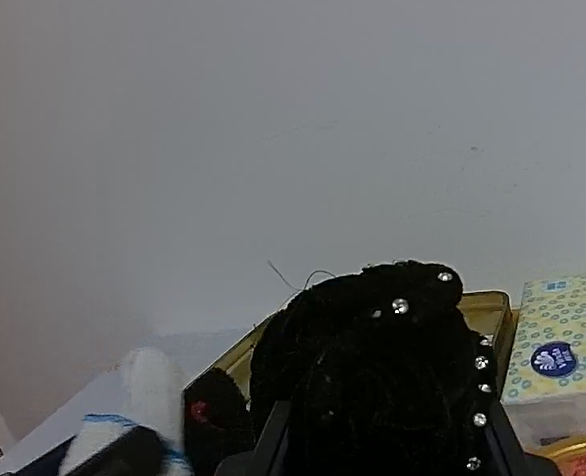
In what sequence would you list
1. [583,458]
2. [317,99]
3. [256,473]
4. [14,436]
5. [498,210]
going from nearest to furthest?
[256,473]
[583,458]
[498,210]
[317,99]
[14,436]

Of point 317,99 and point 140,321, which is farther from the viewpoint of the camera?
point 140,321

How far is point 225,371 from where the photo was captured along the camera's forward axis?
0.332 meters

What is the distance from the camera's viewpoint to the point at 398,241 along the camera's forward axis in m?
0.398

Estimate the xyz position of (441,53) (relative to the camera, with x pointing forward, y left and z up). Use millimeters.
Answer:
(326, -101, 135)

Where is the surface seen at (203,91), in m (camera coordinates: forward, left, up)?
(0.440, 0.086, 0.136)

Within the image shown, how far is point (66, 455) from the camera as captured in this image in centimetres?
16.0

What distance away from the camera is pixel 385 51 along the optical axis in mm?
347

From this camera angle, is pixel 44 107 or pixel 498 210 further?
pixel 44 107

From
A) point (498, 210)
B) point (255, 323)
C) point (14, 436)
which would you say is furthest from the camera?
point (14, 436)

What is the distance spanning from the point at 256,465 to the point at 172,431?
0.100 metres

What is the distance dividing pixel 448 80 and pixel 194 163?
0.255 m

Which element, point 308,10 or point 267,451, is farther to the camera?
point 308,10

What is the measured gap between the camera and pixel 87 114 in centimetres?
52.9

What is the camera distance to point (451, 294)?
100mm

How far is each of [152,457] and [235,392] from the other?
15.9 centimetres

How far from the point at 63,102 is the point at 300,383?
0.557 m

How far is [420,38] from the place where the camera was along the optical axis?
12.99 inches

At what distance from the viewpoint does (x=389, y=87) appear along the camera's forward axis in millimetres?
356

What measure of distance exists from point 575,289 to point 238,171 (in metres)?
0.307

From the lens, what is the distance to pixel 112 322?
65.7 cm

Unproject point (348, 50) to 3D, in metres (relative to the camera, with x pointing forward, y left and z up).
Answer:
(0.360, -0.038, 0.145)

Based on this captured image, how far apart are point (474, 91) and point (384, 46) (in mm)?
76
